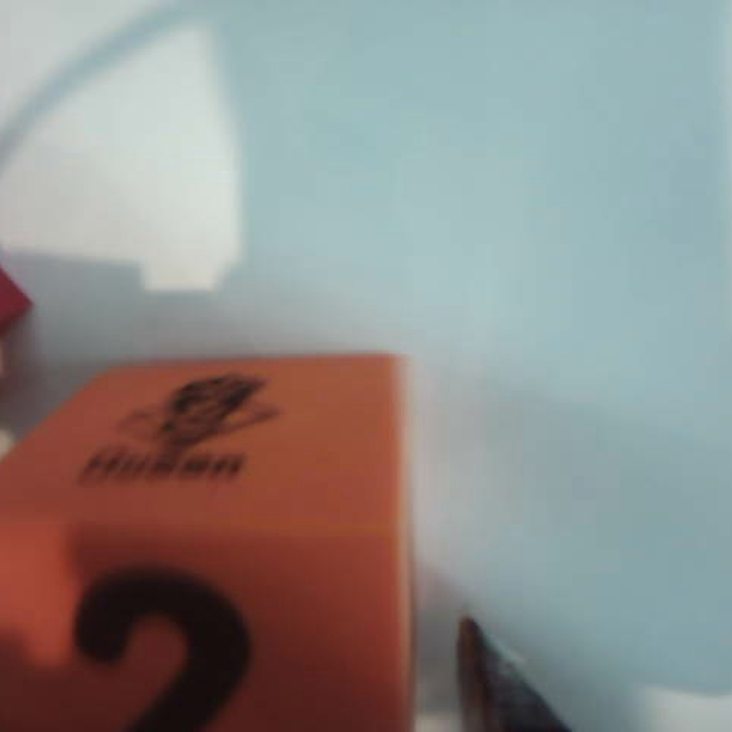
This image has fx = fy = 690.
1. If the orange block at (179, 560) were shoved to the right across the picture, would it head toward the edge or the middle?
the middle
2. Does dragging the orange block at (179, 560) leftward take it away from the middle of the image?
yes
